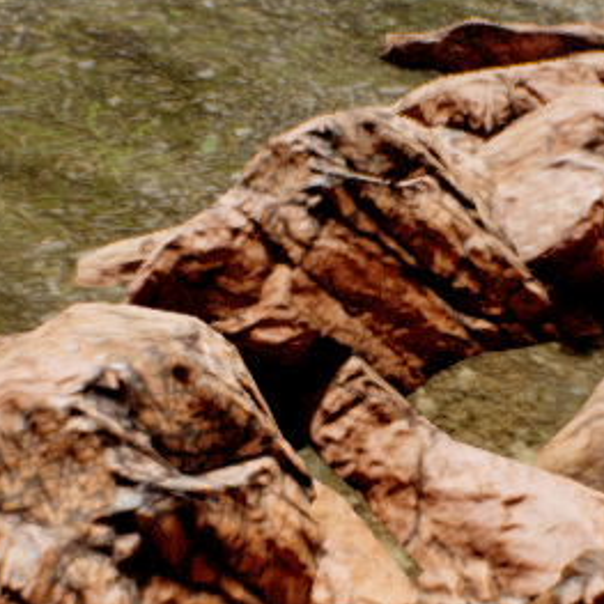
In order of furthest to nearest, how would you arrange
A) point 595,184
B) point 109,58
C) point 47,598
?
point 109,58 → point 595,184 → point 47,598

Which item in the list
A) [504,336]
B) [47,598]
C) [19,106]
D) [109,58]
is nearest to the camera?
[47,598]

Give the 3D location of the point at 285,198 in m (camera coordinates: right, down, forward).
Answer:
(-0.48, -3.99, 30.11)

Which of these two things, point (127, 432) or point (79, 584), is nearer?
point (79, 584)

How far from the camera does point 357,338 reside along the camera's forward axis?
27.7m

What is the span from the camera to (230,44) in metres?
52.4

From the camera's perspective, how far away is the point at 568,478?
23282mm

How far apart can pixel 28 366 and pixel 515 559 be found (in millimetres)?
14934

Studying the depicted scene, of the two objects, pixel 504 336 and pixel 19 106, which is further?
pixel 19 106

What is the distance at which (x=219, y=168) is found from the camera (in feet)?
133

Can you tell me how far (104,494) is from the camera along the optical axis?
707 inches

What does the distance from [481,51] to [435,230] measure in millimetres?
28792

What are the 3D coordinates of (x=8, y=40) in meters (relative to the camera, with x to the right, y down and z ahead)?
(-17.81, -15.90, 50.06)

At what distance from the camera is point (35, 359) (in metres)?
21.4

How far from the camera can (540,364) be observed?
96.8ft

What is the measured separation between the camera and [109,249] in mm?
34012

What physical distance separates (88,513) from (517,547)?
12.2 metres

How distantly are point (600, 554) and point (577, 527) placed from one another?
1.19 metres

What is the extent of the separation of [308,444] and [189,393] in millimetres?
6237

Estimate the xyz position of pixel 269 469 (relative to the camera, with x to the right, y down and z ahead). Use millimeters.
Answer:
(-881, 5037, 21706)

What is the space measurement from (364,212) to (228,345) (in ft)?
25.5

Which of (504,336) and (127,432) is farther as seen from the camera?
(504,336)

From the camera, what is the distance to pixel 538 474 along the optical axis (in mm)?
22917
